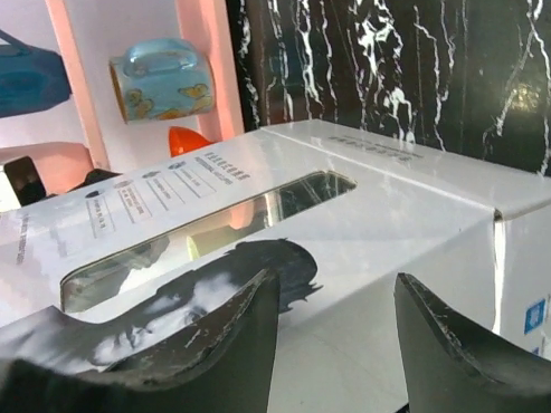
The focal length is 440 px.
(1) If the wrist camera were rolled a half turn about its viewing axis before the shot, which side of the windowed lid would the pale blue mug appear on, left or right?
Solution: right
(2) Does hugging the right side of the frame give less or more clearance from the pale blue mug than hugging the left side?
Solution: more
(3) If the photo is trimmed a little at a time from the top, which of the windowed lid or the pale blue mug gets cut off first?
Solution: the pale blue mug
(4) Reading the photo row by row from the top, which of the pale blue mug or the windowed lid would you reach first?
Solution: the pale blue mug
